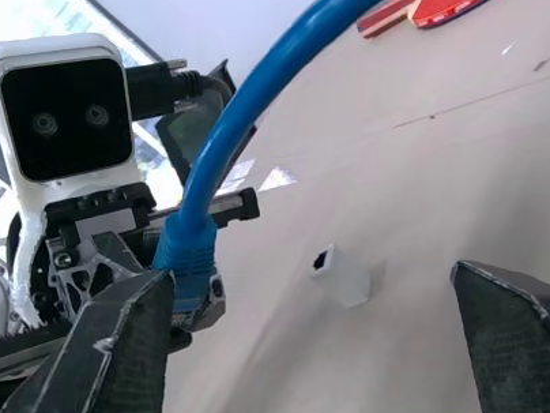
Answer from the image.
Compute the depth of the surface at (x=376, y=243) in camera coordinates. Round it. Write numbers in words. thirty-three centimetres
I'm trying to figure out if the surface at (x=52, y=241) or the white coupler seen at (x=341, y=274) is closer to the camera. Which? the surface at (x=52, y=241)
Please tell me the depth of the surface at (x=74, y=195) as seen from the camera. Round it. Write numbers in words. twenty centimetres
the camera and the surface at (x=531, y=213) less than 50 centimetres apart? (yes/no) yes
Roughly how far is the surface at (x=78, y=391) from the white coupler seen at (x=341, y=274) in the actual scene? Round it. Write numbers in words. twenty-four centimetres
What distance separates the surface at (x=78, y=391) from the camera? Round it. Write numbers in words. six centimetres
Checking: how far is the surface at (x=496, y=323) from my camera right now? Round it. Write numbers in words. nine centimetres
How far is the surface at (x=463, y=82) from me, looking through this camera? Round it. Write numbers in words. thirty-nine centimetres
